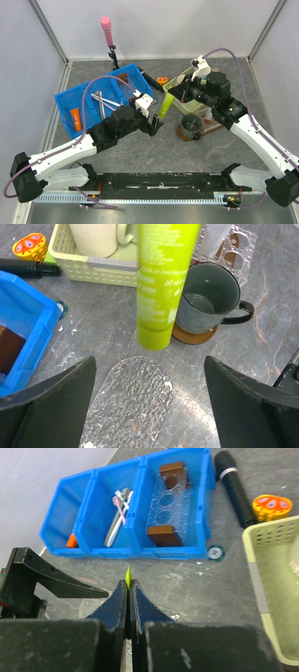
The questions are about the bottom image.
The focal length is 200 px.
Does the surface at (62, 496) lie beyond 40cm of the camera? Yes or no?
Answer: yes
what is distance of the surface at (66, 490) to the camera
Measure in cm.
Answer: 62.7cm
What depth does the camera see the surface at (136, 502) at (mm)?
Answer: 443mm
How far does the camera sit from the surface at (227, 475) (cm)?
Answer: 46.7cm
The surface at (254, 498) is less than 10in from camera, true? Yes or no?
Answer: no
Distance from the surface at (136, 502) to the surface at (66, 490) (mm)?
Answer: 315mm
